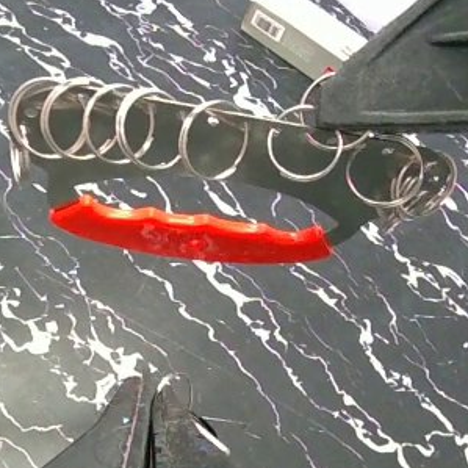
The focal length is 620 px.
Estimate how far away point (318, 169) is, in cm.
19.8
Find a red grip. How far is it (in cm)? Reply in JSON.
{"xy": [149, 230], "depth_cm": 23.9}
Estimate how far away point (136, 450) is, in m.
0.101
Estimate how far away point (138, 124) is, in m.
0.180
